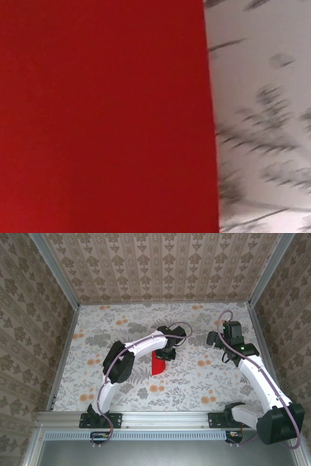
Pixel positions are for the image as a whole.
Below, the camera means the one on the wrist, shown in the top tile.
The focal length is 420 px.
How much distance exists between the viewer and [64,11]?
0.337 ft

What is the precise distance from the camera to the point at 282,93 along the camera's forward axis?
10.3 cm

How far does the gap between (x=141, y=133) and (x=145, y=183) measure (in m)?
0.013

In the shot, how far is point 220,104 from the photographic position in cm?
10.5

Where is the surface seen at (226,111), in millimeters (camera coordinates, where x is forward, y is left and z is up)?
(106, -18, 1)

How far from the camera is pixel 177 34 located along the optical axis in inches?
3.92

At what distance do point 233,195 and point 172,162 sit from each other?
0.021 m

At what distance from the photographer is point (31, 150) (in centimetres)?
11.2

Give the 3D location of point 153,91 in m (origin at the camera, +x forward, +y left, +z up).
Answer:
(0.102, 0.000, 0.006)

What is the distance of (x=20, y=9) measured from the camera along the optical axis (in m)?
0.104

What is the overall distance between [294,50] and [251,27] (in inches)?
0.46

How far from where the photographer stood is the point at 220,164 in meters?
0.109

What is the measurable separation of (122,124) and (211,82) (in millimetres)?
24

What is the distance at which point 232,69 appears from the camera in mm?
103

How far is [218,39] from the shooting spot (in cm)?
10.2

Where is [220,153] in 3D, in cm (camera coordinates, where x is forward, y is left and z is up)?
(10.9, -1.7, -1.0)

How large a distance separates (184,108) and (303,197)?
0.042m
